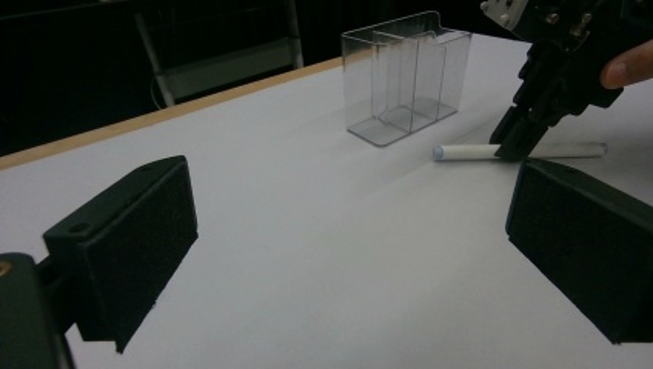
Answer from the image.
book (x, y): No book in view.
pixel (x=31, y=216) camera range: 30.0 cm.
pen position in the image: (x=470, y=152)
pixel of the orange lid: Not in this picture.
